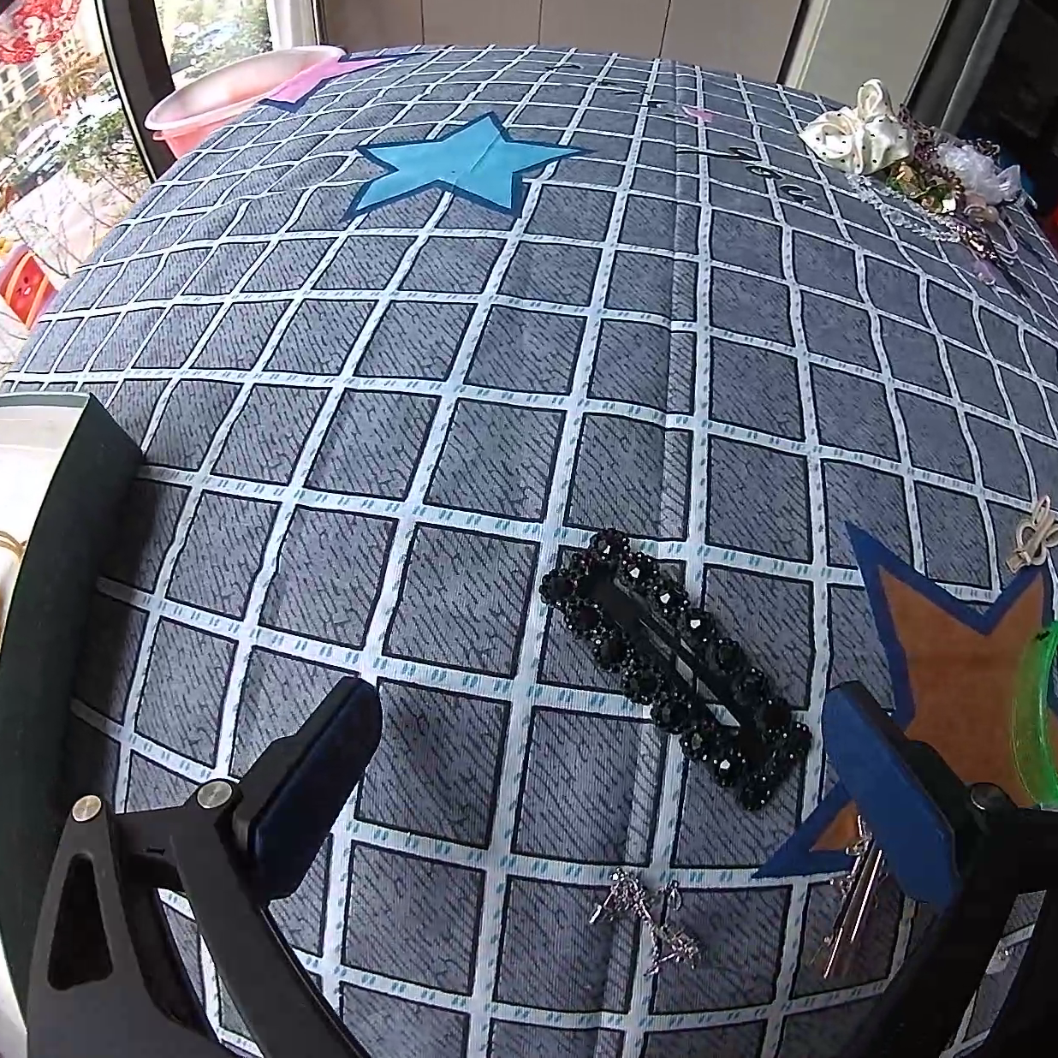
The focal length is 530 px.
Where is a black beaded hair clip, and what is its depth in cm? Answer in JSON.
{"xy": [615, 596], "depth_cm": 13.0}
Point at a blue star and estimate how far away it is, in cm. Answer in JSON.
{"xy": [476, 159], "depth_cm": 22.0}
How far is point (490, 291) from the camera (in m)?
0.176
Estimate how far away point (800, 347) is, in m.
0.182
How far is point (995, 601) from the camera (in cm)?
14.8
